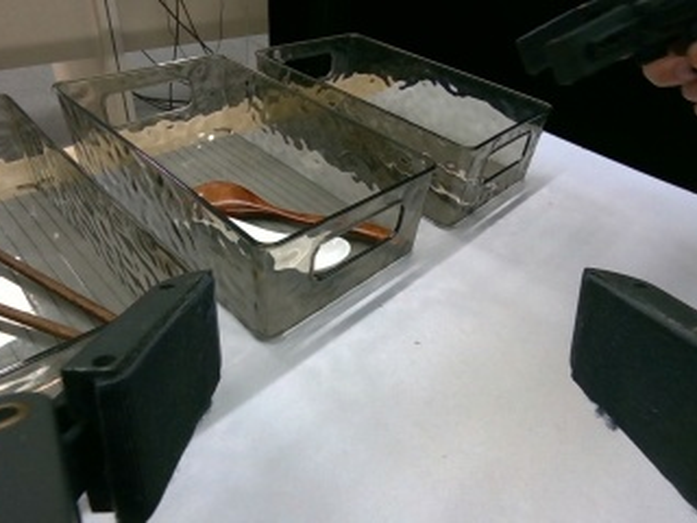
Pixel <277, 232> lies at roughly 14.6 in from the camera.
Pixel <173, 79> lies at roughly 16.8 in from the camera.
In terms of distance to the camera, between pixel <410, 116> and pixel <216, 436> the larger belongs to pixel <410, 116>.
